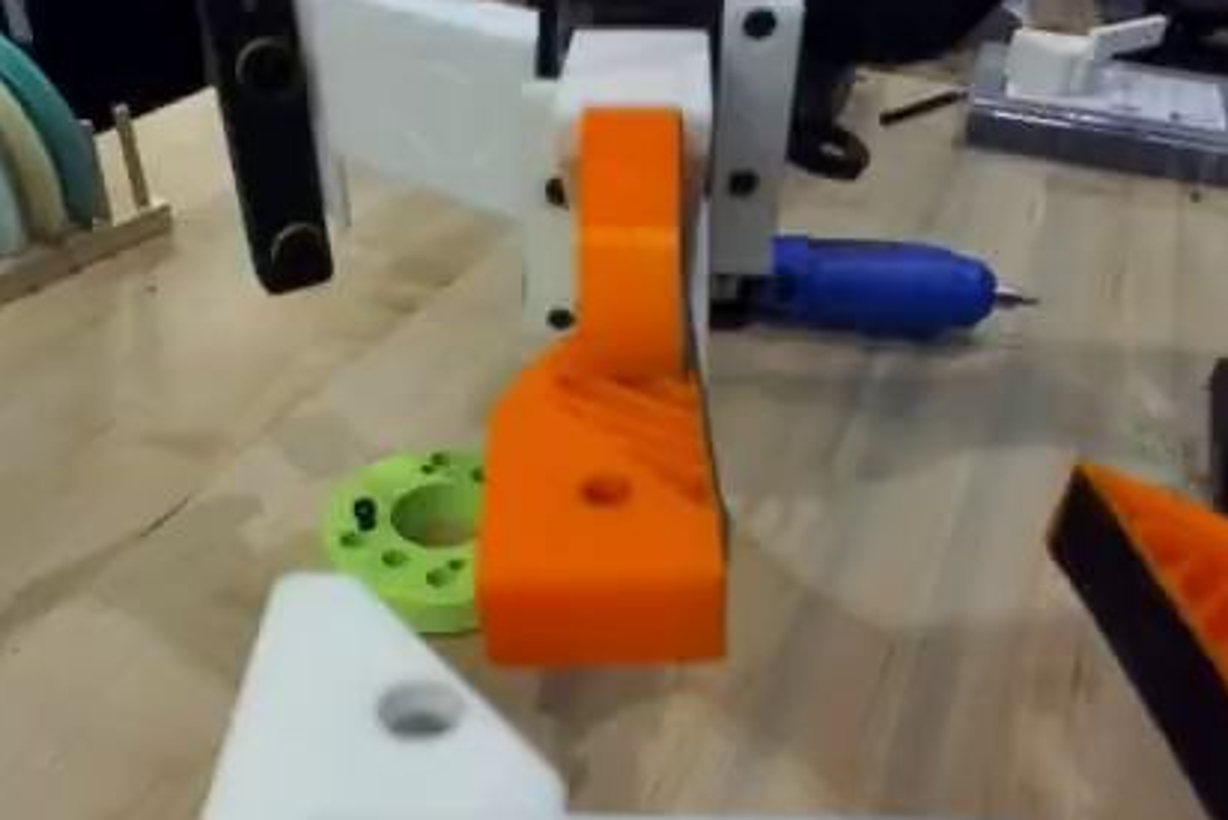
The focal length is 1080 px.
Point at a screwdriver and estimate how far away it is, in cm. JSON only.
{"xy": [856, 284], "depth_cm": 54.9}
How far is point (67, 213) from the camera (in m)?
0.582
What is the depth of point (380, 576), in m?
0.384
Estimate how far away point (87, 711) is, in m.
0.356
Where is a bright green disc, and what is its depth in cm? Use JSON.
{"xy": [406, 505], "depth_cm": 42.0}
